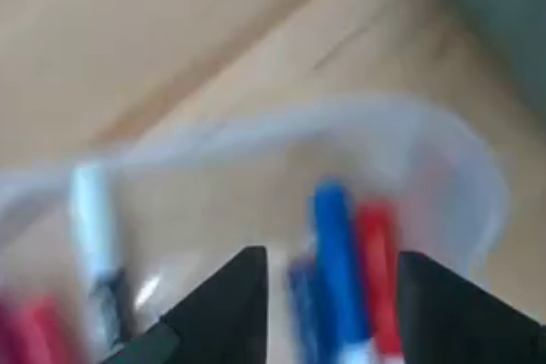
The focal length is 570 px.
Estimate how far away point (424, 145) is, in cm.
16.3
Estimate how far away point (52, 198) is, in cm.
16.1
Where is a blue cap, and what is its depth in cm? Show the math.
Location: (340, 264)
Edge pixels: (325, 182), (351, 342)
Size in pixels = sqrt((351 - 325)**2 + (342 - 182)**2) = 162 px
Actual size ~ 4.6 cm
Distance from the camera = focal length * actual size / size in pixels = 570 * 4.6 / 162 = 16.2 cm
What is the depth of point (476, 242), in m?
0.17
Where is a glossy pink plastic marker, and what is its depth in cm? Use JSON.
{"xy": [375, 219], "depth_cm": 16.3}
